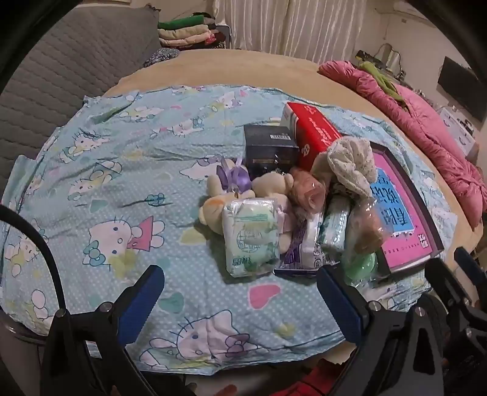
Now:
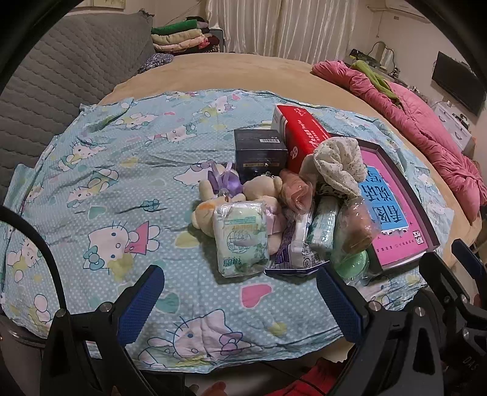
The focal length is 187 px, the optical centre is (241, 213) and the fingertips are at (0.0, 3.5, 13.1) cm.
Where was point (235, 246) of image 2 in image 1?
[245, 244]
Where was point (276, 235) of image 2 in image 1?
[286, 234]
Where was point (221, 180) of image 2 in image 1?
[230, 176]
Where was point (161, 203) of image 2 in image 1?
[166, 198]
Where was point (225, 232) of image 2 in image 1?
[235, 230]
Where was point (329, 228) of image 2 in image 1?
[341, 228]
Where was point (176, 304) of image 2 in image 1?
[181, 304]
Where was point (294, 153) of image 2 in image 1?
[306, 151]
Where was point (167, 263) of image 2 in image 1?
[172, 261]
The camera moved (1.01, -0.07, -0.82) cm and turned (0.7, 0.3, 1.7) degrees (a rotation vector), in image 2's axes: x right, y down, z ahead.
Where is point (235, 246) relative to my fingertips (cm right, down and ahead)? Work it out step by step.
In image 1: (245, 244)
Lens distortion: small
Corrected for the turn = (245, 244) rotated by (-0.7, -0.3, -1.7) degrees = (245, 246)
Parallax in x = 245 - 235 = 10 px
Pixels from centre = 245 - 241 = 4 px
Depth = (focal length * move right - pixels from centre * move ahead) / parallax = (187 * 1.01 - 4 * (-0.82)) / 10 = (188.87 - (-3.28)) / 10 = 192.15 / 10 = 19.2 cm
Right of the camera = (x - centre x) * depth / focal length = (235 - 241) * 19.2 / 187 = -0.6 cm
Down from the camera = (y - centre y) * depth / focal length = (246 - 213) * 19.2 / 187 = 3.4 cm
Offset = (right, down, depth) - fingertips = (-0.6, 3.4, 19.2) - (0.0, 3.5, 13.1) = (-0.6, -0.1, 6.1) cm
Would closing now pinch that exact spot? no
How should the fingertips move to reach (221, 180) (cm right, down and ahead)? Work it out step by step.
In image 1: (230, 176)
Lens distortion: small
Corrected for the turn = (230, 176) rotated by (-0.7, -0.3, -1.7) degrees = (228, 179)
Parallax in x = 228 - 221 = 7 px, too small to triangulate
Depth by eye ~ 23.1 cm
Right of the camera ~ -2.6 cm
Down from the camera ~ -4.0 cm
Offset = (right, down, depth) - fingertips = (-2.6, -4.0, 23.1) - (0.0, 3.5, 13.1) = (-2.6, -7.5, 10.0) cm
Would closing now pinch that exact spot? no
